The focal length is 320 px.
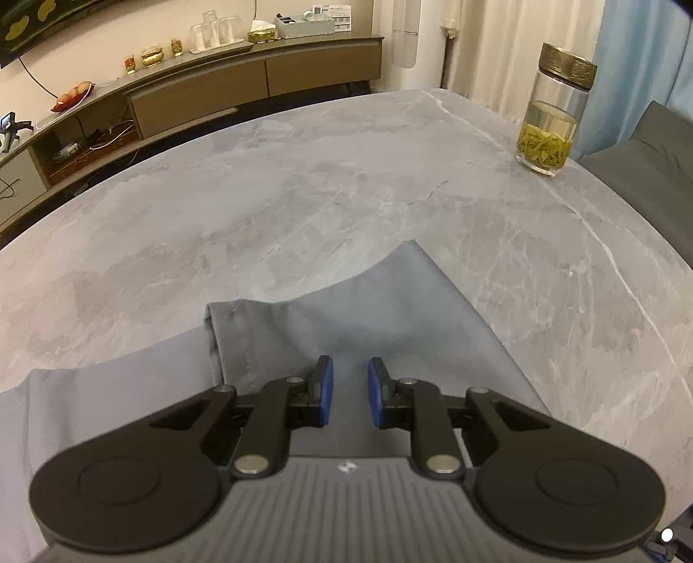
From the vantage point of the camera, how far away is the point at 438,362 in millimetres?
159

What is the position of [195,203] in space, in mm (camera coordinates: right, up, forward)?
(-139, 85, 266)

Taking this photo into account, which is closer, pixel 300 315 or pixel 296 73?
pixel 300 315

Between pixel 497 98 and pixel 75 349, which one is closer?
pixel 75 349

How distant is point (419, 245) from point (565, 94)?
242 mm

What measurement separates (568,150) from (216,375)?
39.5 centimetres

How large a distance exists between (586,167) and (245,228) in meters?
0.76

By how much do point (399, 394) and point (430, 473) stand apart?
4.6 cm

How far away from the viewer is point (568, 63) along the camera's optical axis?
0.654 feet

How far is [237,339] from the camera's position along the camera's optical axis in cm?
16.2

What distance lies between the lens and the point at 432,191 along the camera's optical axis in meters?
0.28

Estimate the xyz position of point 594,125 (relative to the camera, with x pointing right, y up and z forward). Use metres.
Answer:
(1.197, 0.830, 1.067)

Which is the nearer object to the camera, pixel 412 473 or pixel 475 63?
pixel 412 473

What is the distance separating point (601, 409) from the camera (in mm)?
150

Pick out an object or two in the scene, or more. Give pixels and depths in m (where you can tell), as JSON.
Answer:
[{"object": "brass lid", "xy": [568, 66], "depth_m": 0.202}, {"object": "sideboard", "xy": [195, 100], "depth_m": 1.025}, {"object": "dark chair", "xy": [650, 173]}]

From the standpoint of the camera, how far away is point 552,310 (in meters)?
0.20

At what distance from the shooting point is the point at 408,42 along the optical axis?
122.6 centimetres

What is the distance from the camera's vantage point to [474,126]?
1.243 ft
